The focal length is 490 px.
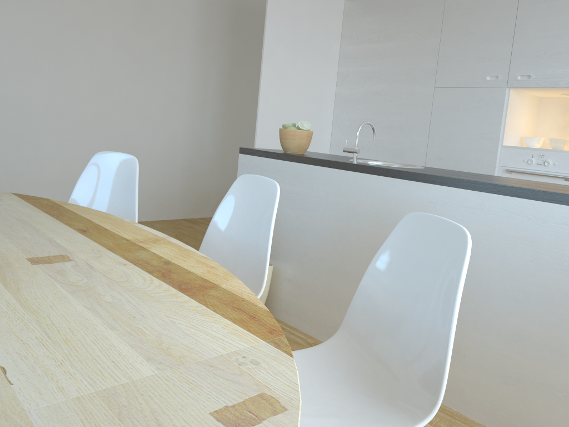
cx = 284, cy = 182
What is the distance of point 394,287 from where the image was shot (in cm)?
132

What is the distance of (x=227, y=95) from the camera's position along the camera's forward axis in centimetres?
567

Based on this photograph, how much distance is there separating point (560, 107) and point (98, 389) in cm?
418

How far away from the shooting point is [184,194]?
17.9ft

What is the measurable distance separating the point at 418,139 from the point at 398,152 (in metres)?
0.22

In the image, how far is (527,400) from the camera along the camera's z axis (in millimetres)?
1818

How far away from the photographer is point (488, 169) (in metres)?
3.76

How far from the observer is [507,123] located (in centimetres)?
370

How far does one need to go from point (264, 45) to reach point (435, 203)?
2609mm

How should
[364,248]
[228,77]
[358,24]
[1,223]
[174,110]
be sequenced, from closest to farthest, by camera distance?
[1,223] < [364,248] < [358,24] < [174,110] < [228,77]

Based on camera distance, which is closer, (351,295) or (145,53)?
(351,295)

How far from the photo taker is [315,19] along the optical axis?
15.0 feet

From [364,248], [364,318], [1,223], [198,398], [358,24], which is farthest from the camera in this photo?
[358,24]

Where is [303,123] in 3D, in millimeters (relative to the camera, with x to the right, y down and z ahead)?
(114, -351, 2913)

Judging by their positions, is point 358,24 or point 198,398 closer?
point 198,398

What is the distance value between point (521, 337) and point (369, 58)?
3.26 metres

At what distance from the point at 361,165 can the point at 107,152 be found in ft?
4.11

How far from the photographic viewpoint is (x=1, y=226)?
144 centimetres

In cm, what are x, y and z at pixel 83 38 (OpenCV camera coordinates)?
(-185, -132, 452)

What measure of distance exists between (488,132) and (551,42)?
2.43ft

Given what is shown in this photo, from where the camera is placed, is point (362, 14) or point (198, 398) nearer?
point (198, 398)

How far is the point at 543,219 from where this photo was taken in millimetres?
1774

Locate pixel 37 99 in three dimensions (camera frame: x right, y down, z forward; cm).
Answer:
(-218, -73, 433)
